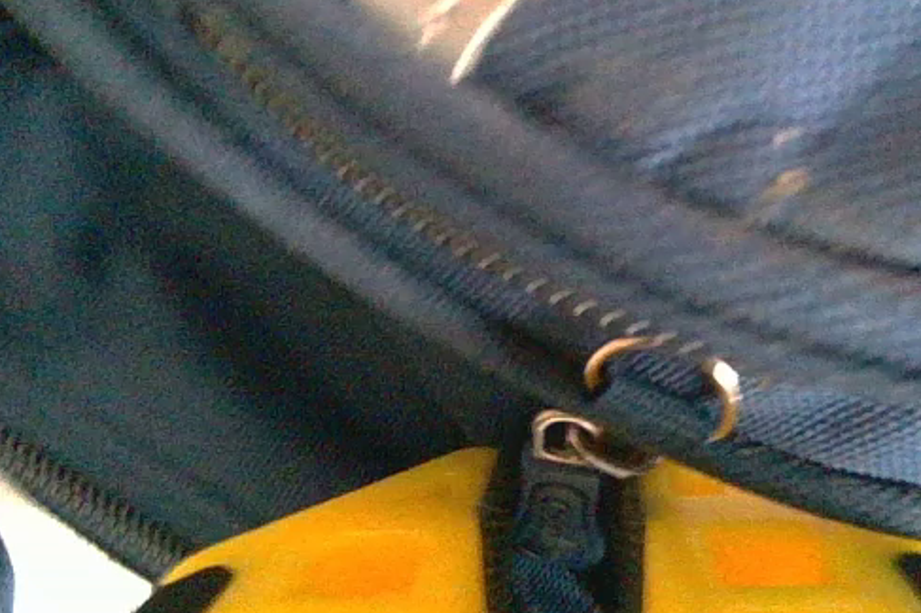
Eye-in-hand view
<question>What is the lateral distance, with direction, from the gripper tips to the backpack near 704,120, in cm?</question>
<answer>1.2 right</answer>
